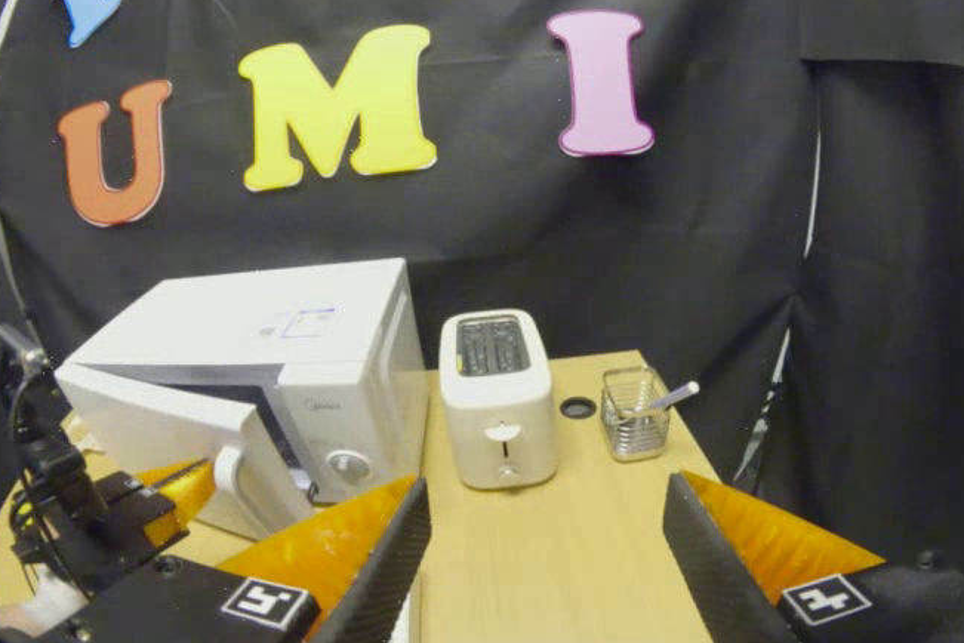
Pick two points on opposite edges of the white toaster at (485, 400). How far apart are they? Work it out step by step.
Real size ~ 11.9 cm
Endpoints: (443, 404), (551, 395)
Apparent size = sqrt((551 - 443)**2 + (404 - 395)**2) = 108 px
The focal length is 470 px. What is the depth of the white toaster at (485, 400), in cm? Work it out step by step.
Depth = focal length * real size / apparent size = 470 * 11.9 / 108 = 51.8 cm
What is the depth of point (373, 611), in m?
0.08
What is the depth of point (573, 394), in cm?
74.9
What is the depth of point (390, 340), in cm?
50.4
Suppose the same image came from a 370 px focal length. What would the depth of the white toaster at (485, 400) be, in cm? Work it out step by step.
Depth = focal length * real size / apparent size = 370 * 11.9 / 108 = 40.8 cm
